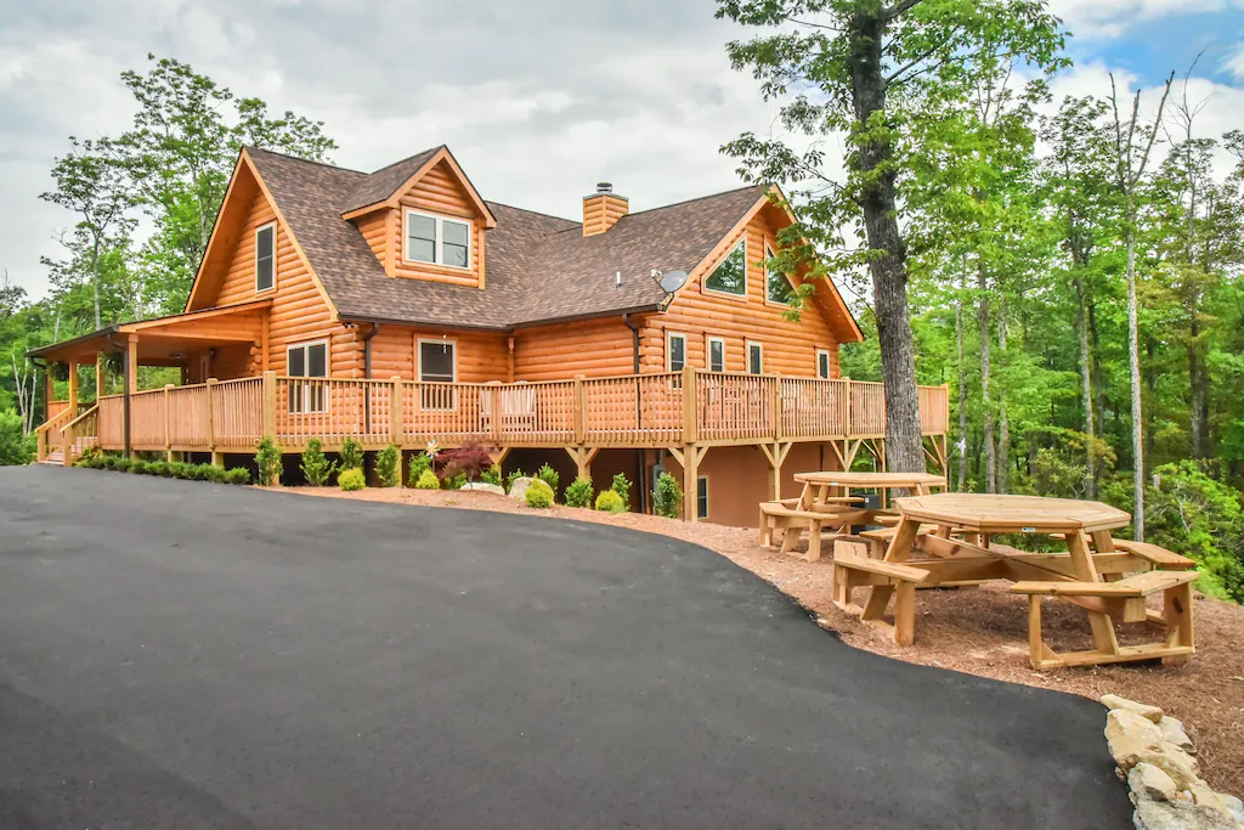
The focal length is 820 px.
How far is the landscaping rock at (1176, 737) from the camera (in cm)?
420.3
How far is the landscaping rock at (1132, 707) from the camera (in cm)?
439.1
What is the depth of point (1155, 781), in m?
3.625
